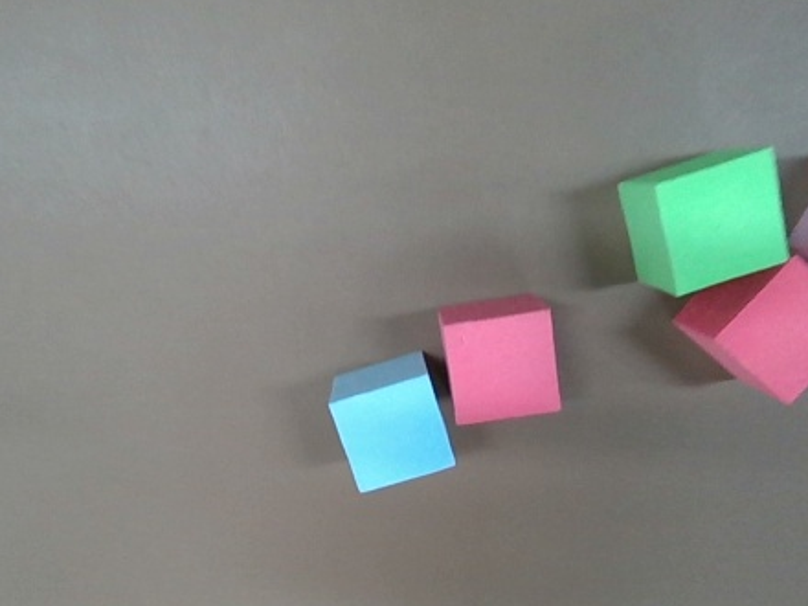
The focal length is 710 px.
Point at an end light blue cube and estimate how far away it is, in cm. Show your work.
Position in the image: (392, 419)
Edges: (372, 366), (406, 481)
Size in the image = √((406 − 372)² + (481 − 366)²) = 120 px
Actual size ≈ 7.5 cm
Depth = focal length × actual size / size in the image = 710 × 7.5 / 120 = 44.4 cm
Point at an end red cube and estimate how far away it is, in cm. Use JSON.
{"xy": [498, 360], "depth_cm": 40.6}
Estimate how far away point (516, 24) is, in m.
0.405
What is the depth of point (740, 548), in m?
0.498
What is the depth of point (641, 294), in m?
0.448
